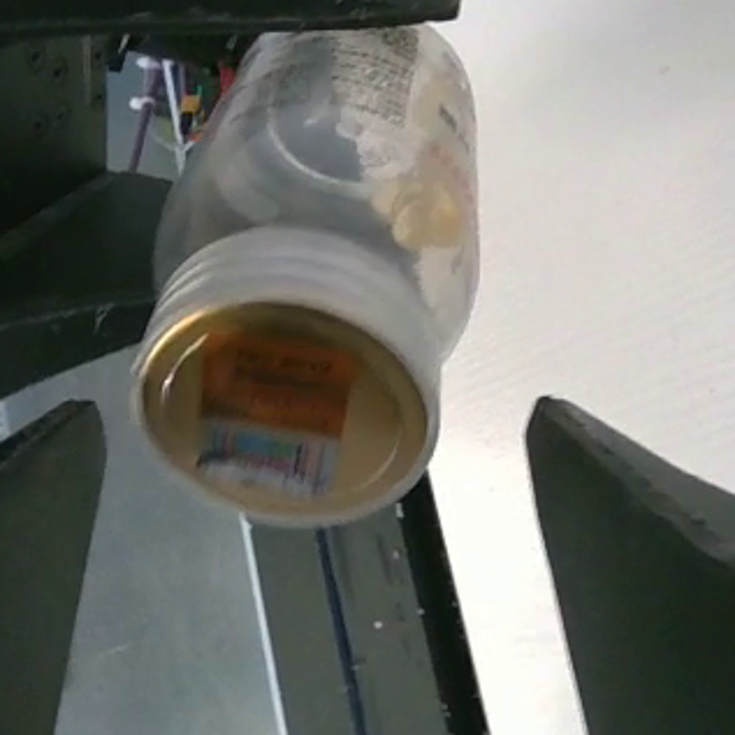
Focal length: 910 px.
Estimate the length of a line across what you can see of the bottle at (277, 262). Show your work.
Real span ~ 4.9 cm
Endpoints: (159, 242), (472, 296)
Span in the image = sqrt((472 - 159)**2 + (296 - 242)**2) = 318 px
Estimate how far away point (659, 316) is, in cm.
33.6
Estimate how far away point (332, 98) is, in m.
0.139
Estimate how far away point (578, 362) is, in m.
0.362
